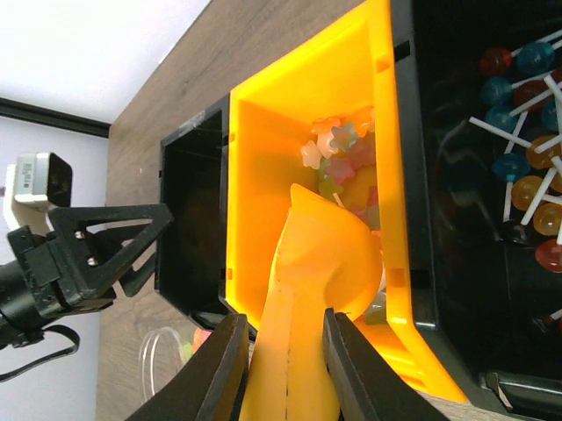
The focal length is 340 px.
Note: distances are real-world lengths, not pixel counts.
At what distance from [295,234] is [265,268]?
9.0 centimetres

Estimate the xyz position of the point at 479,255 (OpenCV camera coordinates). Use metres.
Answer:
(0.088, 0.020, 0.149)

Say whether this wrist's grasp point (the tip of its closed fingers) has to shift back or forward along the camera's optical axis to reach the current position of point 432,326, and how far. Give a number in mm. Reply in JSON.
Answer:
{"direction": "forward", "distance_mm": 23}

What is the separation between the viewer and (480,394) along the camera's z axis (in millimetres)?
137

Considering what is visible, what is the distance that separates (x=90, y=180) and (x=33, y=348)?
0.368 m

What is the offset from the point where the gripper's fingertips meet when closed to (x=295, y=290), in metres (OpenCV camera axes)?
(0.004, -0.008, 0.017)

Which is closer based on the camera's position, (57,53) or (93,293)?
(93,293)

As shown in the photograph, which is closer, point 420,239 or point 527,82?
point 420,239

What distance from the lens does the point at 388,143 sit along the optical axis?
135mm

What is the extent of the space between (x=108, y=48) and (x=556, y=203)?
64.4 centimetres

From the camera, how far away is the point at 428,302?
0.121 metres

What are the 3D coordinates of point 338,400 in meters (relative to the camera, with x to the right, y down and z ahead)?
(0.014, 0.044, 0.079)

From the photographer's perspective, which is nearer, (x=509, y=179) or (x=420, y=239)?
(x=420, y=239)

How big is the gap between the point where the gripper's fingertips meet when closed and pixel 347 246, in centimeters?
5.7

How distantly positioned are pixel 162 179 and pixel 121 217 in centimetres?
7.4

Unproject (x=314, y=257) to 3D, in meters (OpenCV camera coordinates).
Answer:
(0.014, 0.018, 0.131)

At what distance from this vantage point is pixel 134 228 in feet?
1.037

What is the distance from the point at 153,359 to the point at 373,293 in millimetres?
438

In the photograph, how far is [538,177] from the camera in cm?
16.2

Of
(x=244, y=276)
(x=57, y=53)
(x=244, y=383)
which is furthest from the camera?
(x=57, y=53)

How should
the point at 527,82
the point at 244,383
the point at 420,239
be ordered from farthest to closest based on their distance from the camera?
the point at 527,82 → the point at 420,239 → the point at 244,383

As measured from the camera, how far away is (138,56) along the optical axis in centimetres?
59.4

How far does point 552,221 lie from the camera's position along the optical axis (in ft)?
0.505

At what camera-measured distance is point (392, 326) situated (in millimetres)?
129

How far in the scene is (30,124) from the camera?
739mm

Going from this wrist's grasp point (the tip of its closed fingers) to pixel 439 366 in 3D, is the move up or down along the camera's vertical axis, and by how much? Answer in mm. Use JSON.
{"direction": "down", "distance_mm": 27}

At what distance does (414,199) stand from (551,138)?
0.085m
